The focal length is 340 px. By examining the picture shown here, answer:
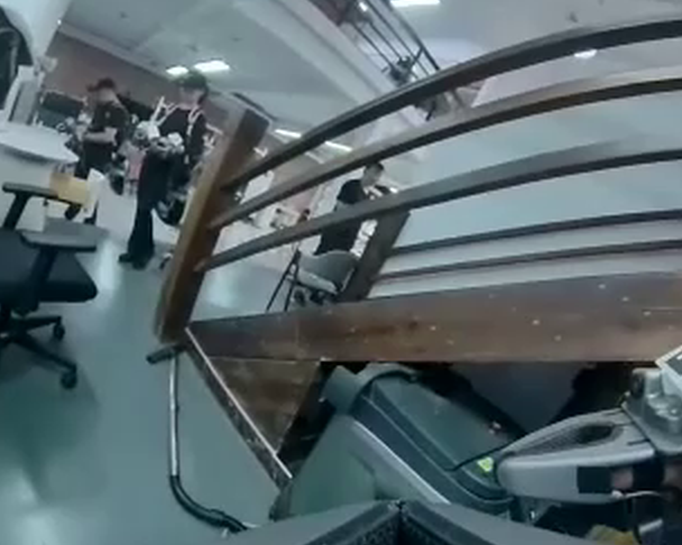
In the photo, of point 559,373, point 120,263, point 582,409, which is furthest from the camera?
point 120,263

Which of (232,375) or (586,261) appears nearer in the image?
(232,375)

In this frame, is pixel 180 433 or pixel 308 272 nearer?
pixel 180 433

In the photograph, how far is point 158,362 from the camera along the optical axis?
1.673 metres

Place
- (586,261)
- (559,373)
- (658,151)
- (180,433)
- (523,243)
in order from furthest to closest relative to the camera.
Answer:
(523,243)
(586,261)
(559,373)
(180,433)
(658,151)

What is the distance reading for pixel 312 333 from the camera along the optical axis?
4.049ft

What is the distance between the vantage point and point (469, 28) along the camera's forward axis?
3.752 m

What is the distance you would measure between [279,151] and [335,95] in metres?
3.627

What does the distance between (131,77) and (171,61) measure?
1.261 meters

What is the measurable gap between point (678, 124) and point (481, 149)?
1559 millimetres

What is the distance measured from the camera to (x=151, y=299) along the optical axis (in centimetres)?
229.3

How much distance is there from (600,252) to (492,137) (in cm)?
144.9

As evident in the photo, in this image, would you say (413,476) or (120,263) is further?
(120,263)

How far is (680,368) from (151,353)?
78.84 inches

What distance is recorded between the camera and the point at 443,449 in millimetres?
669

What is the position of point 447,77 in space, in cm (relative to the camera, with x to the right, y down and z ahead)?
(30.3, -61.0, 96.6)

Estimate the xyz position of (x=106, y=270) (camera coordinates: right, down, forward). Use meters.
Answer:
(-1.764, -0.071, 2.396)

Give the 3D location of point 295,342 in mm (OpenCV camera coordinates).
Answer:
(-181, 263, 1293)

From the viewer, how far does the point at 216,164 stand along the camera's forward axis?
1.706 m

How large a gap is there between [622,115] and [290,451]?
3152 millimetres

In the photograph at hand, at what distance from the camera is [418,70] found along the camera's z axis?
4.945 meters

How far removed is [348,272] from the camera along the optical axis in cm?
284.4

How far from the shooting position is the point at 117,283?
89.76 inches
